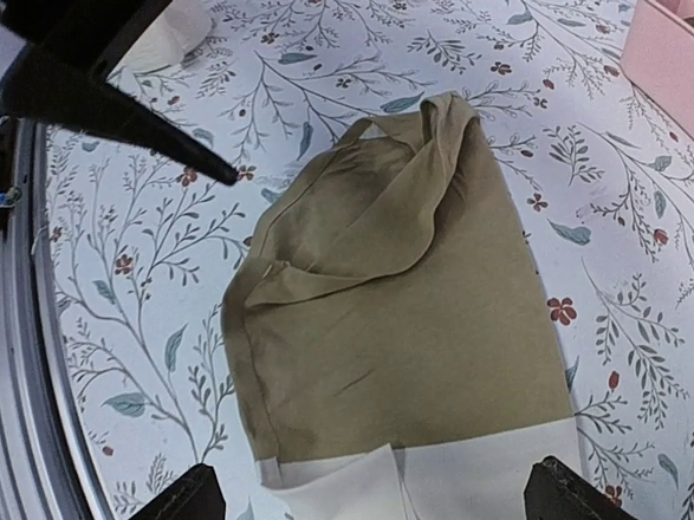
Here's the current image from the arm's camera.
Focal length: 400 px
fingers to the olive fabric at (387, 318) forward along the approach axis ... 0.111 m
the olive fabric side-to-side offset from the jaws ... 0.008 m to the right
